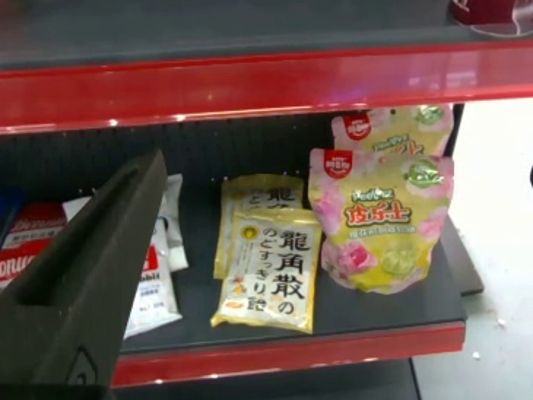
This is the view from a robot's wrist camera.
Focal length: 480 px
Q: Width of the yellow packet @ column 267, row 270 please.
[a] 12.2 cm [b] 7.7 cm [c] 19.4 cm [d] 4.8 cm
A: a
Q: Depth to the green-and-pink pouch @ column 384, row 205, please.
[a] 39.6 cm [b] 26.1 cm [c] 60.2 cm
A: c
